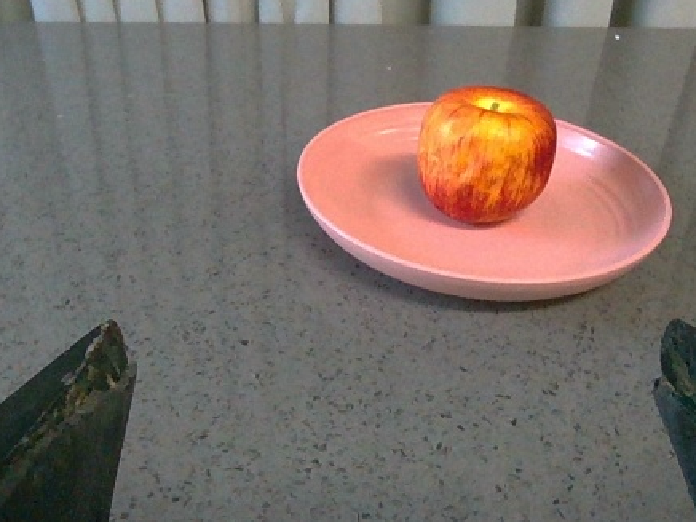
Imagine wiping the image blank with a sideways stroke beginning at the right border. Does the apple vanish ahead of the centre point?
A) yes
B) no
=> A
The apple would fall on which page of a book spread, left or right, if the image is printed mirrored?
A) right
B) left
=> B
